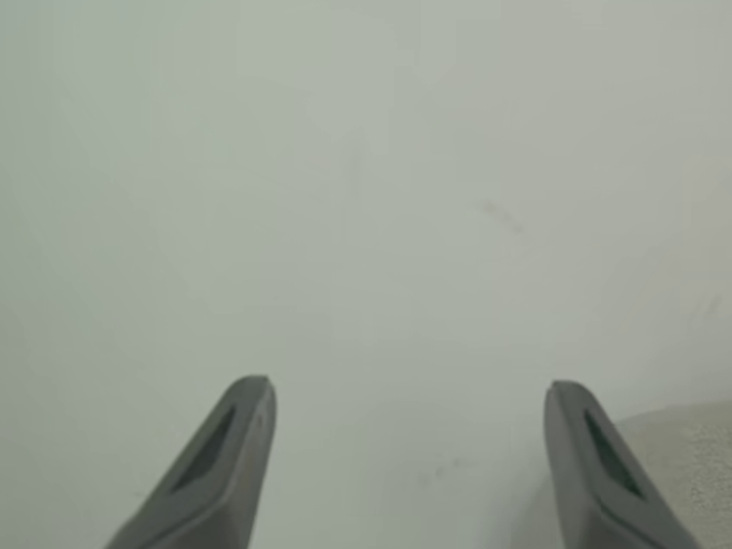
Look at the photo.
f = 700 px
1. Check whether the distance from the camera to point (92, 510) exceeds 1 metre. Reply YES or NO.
NO.
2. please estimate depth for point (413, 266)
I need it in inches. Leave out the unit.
20
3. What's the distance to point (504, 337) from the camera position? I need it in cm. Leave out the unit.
53
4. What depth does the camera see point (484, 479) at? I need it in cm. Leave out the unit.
59
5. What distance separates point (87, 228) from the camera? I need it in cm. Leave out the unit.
53
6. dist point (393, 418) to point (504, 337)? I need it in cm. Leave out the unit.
12
